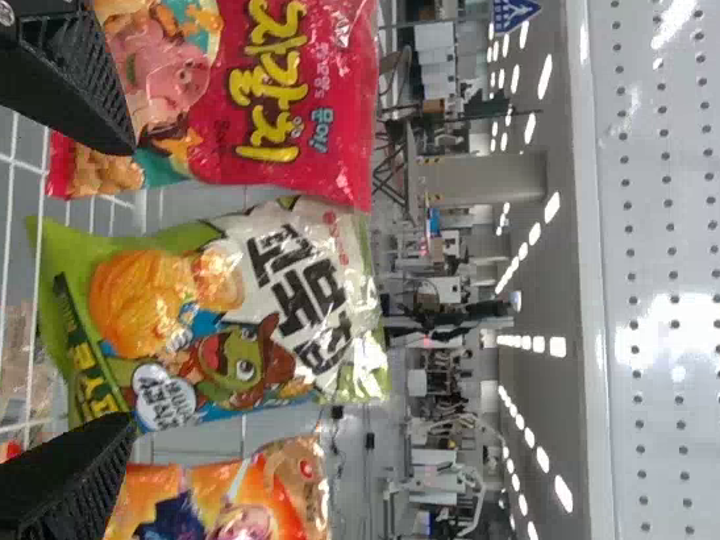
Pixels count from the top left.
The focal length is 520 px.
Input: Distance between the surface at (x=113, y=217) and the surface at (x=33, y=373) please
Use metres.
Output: They're about 0.157m apart.
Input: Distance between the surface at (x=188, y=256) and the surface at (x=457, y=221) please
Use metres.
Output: They're about 6.036m apart.
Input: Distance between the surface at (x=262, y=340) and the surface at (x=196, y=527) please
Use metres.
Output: They're about 0.123m apart.
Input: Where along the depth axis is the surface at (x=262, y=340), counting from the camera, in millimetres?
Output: That's 348mm.
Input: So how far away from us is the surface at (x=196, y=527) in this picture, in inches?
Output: It's roughly 12.3in from the lens.
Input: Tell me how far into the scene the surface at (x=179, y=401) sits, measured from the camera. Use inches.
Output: Roughly 13.1in.
